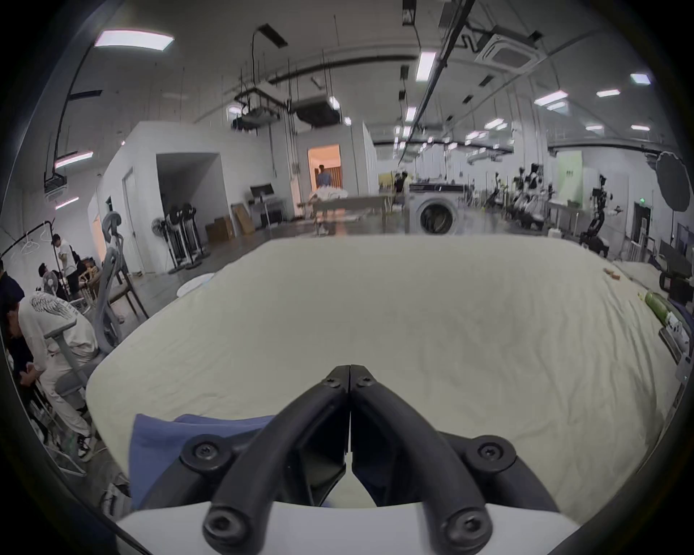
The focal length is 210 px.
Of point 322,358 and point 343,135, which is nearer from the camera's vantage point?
point 322,358

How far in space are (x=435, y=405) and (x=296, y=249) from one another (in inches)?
33.09

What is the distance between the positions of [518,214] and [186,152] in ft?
25.05

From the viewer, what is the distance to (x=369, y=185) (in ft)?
20.61

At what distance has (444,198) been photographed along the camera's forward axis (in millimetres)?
1779

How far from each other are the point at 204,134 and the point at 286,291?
5.46 meters

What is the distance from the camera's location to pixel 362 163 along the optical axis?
5973 mm

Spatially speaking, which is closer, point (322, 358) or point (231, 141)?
point (322, 358)

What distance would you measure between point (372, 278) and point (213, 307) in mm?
453

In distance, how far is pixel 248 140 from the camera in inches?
187.71

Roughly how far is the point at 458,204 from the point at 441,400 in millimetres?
2046

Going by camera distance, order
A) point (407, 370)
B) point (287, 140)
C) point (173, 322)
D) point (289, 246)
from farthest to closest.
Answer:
point (287, 140) → point (289, 246) → point (173, 322) → point (407, 370)

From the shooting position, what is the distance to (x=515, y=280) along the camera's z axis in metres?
0.47

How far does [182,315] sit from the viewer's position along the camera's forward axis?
438mm

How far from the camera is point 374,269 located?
62.9 centimetres

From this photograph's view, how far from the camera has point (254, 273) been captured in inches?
26.88

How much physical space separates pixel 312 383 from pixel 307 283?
1.138ft

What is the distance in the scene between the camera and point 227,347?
0.34 m

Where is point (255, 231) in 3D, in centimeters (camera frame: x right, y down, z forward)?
(-255.8, -127.9, 521.0)

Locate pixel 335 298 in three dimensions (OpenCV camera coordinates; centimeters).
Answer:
(-2.8, 5.0, 48.6)

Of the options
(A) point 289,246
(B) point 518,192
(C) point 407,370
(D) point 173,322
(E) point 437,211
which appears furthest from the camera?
(B) point 518,192

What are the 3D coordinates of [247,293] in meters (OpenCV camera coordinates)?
(-0.289, 0.044, 0.548)

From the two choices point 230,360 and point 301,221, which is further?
point 301,221
